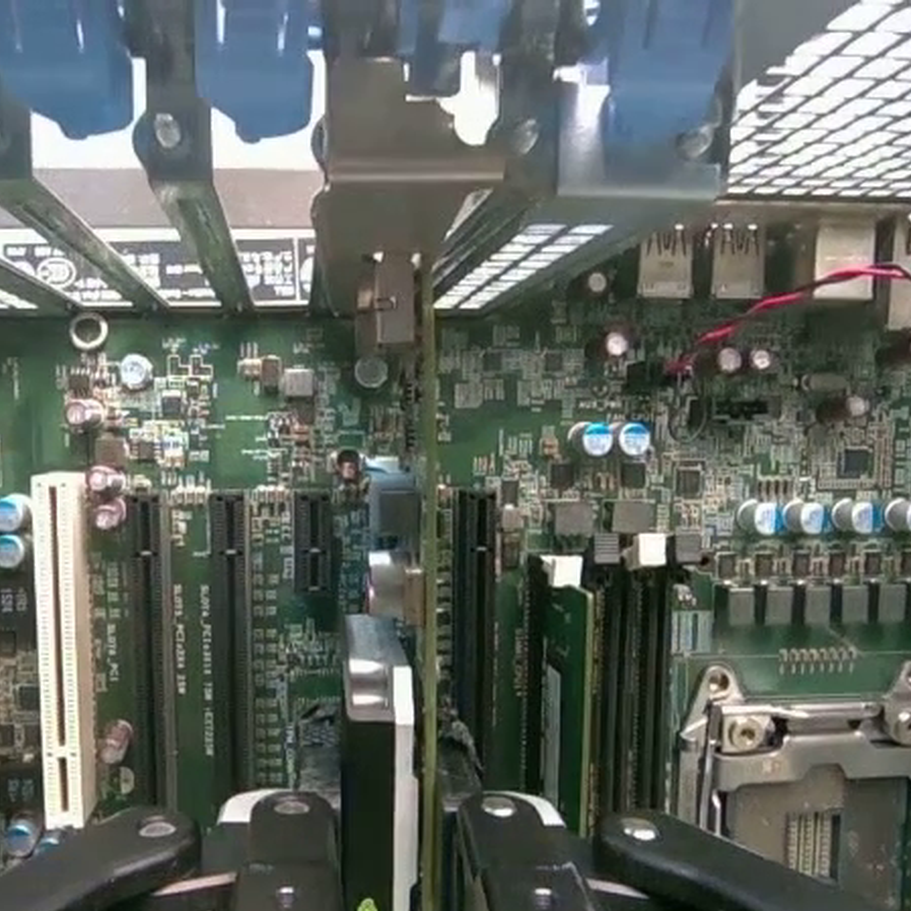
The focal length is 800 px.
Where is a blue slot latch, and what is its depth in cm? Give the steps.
Pixel: (67, 61)
Edges: (0, 71), (130, 65)
Apparent span = sqrt((130 - 0)**2 + (71 - 65)**2) = 130 px
Real span ~ 1.3 cm
Depth = focal length * real span / apparent span = 800 * 1.3 / 130 = 8.0 cm
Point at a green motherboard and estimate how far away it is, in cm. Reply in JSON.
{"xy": [220, 587], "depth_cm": 20.2}
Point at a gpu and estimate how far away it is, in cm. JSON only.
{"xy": [376, 782], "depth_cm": 12.2}
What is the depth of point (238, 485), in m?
0.201
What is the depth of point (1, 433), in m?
0.197
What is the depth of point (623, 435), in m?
0.197
